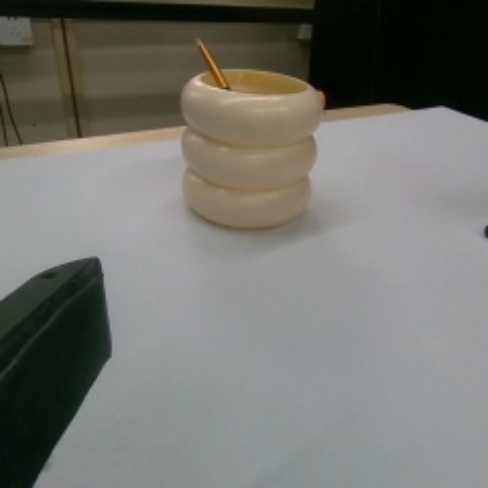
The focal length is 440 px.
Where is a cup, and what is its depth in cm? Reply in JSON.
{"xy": [249, 147], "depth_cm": 29.6}
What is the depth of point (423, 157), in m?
0.505
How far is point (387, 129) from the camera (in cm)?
58.5
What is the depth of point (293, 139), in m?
0.303
